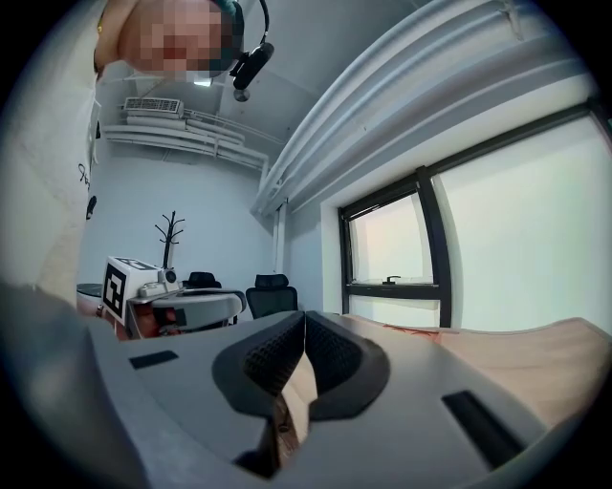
Q: Estimate the distance from the camera to the point at (280, 139).
A: 2.21m
Q: If I'm looking through this camera, how far away is the point at (229, 281)?
A: 1.82m
Q: In terms of distance from the camera, by what margin does the point at (228, 159) exceed the point at (403, 259)?
A: 0.78m
Q: Give the depth of the point at (197, 230) relative to the camera.
A: 1.70m
Q: Determine whether the point at (405, 211) or the point at (357, 201) is closer to the camera.
A: The point at (405, 211)
Q: how far is it the point at (197, 230) to the point at (403, 259)
A: 2.41m
